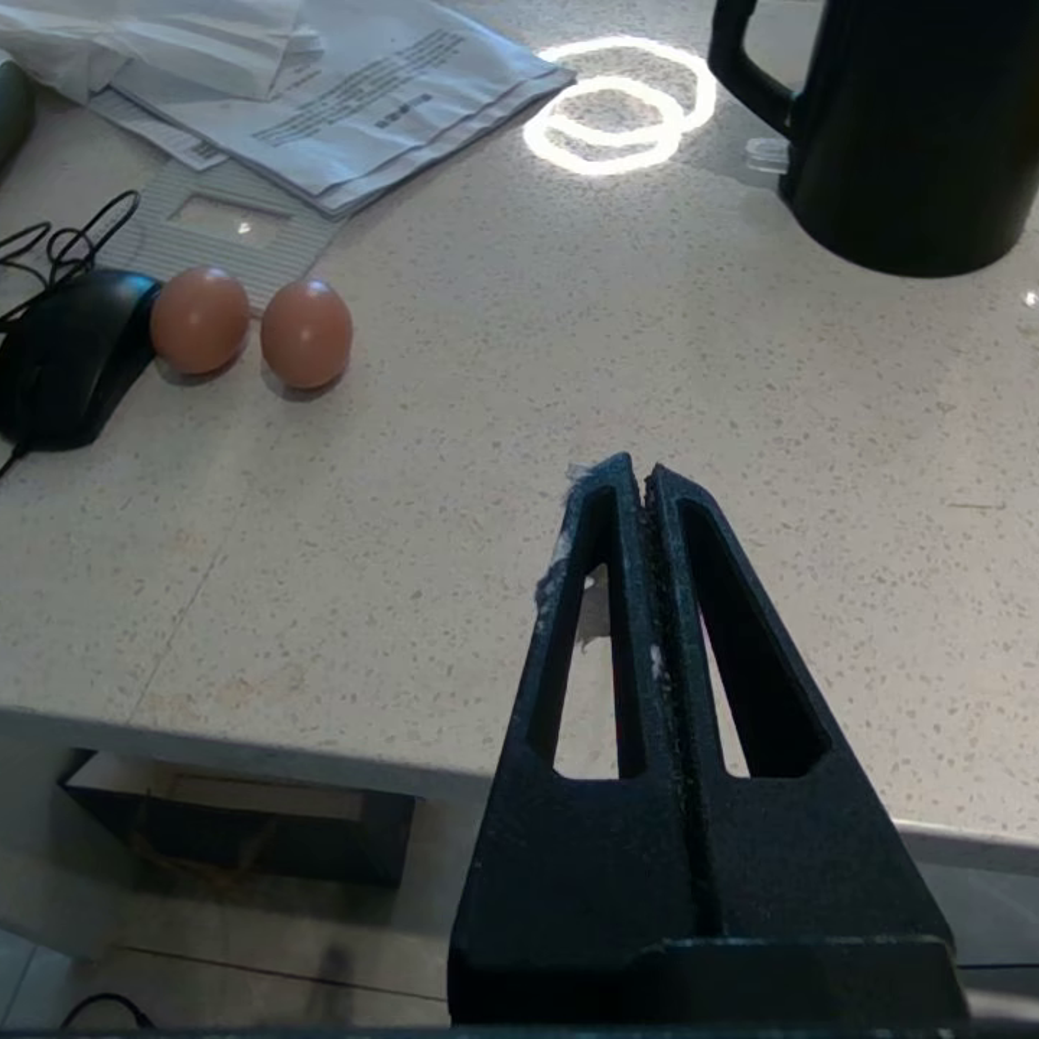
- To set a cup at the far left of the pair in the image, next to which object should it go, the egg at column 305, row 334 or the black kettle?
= the egg
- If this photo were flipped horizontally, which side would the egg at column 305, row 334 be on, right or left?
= right
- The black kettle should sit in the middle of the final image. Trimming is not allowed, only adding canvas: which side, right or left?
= right
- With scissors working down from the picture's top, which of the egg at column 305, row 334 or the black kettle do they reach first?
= the black kettle
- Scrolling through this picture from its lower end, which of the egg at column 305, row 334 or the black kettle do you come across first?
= the egg
